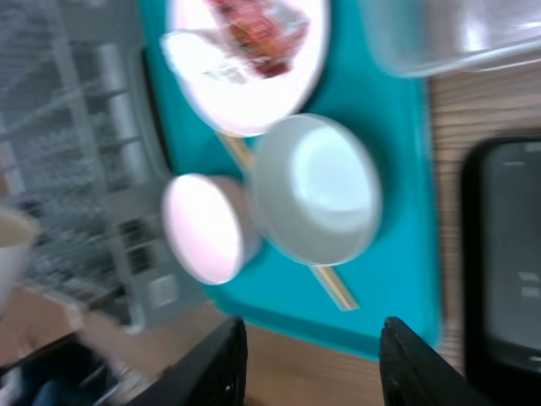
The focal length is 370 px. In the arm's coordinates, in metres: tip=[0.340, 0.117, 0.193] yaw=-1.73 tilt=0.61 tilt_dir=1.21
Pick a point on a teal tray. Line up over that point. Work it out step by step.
Teal tray: pixel (375, 102)
Where the gripper would land: (477, 178)
Offset right in the image ≈ -0.081 m
Offset up in the image ≈ 0.049 m
Image right, in the arm's axes = (cos(yaw), sin(yaw)) = (cos(-1.73), sin(-1.73)) = (-0.159, -0.987)
Image up, in the arm's axes = (-sin(yaw), cos(yaw)) = (0.987, -0.159)
Move = offset right × image right + offset up × image up = -0.081 × (-0.159, -0.987) + 0.049 × (0.987, -0.159) = (0.061, 0.072) m
New position = tip + move = (0.340, 0.117) + (0.061, 0.072) = (0.401, 0.189) m
Distance to move = √(0.061² + 0.072²) = 0.094 m
Lined up to begin with (within 0.02 m)? 0.094 ≥ 0.02, so no
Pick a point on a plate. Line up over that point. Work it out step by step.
Plate: pixel (240, 107)
Where the gripper would land: (477, 178)
Offset right in the image ≈ -0.218 m
Offset up in the image ≈ 0.040 m
Image right, in the arm's axes = (cos(yaw), sin(yaw)) = (cos(-1.73), sin(-1.73)) = (-0.159, -0.987)
Image up, in the arm's axes = (-sin(yaw), cos(yaw)) = (0.987, -0.159)
Move = offset right × image right + offset up × image up = -0.218 × (-0.159, -0.987) + 0.040 × (0.987, -0.159) = (0.074, 0.209) m
New position = tip + move = (0.340, 0.117) + (0.074, 0.209) = (0.414, 0.326) m
Distance to move = √(0.074² + 0.209²) = 0.222 m
Lined up to begin with (within 0.02 m)? 0.222 ≥ 0.02, so no
